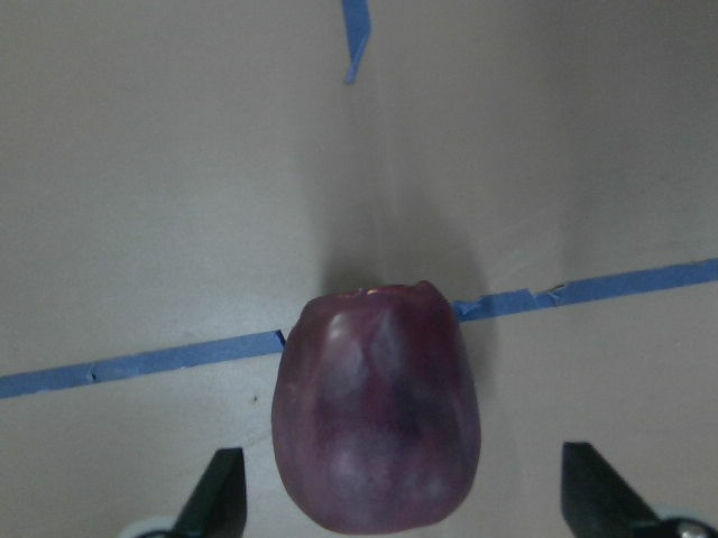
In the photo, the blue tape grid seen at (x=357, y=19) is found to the left of the gripper.
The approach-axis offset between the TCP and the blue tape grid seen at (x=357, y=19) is 2 inches.
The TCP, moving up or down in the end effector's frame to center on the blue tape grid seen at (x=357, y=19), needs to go 6 inches up.
